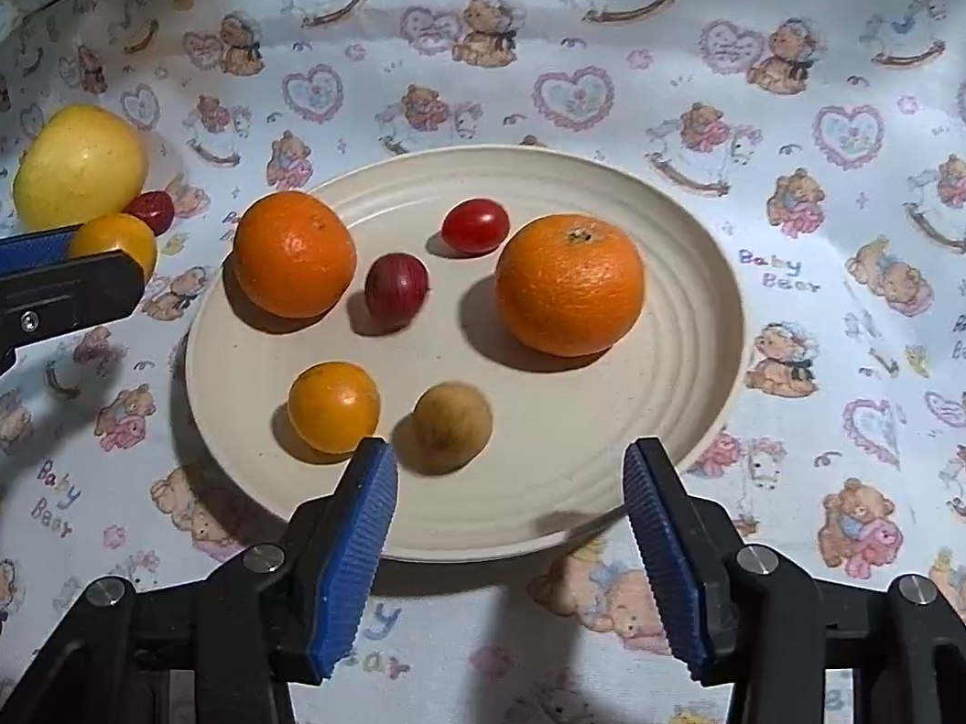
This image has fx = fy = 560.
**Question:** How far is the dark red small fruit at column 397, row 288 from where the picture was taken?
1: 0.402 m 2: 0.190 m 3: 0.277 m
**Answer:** 2

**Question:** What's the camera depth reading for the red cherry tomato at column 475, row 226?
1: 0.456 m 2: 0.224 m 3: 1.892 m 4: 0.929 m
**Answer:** 2

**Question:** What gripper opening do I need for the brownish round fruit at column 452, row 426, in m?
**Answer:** 0.023 m

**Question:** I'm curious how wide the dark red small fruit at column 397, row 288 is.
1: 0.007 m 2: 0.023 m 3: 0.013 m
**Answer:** 2

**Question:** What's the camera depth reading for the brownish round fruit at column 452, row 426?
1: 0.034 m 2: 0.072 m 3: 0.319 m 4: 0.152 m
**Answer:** 4

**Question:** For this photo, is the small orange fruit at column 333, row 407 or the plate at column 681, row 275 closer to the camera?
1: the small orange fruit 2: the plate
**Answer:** 1

